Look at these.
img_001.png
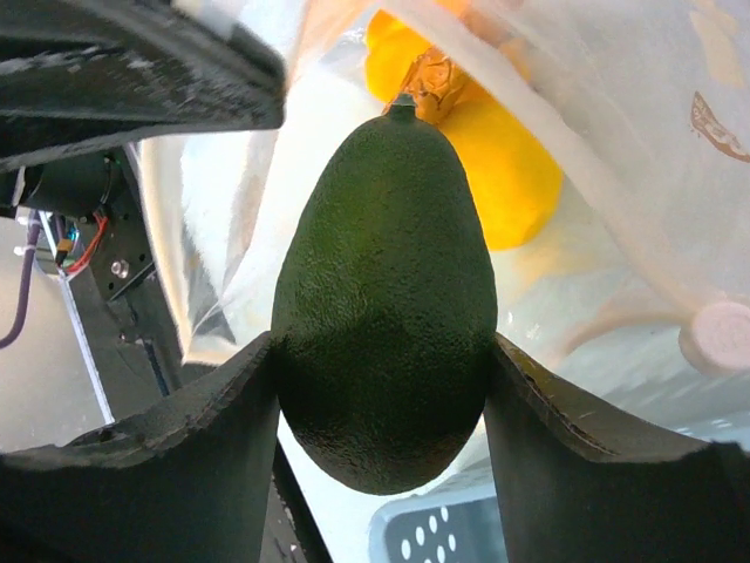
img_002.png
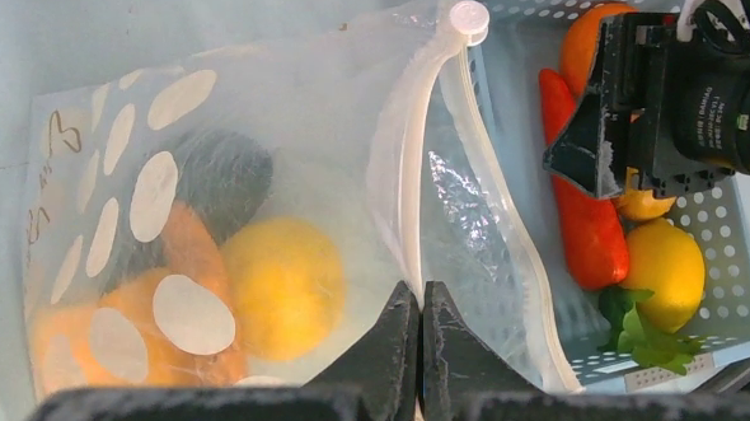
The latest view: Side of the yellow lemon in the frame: right.
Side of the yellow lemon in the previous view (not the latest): right.
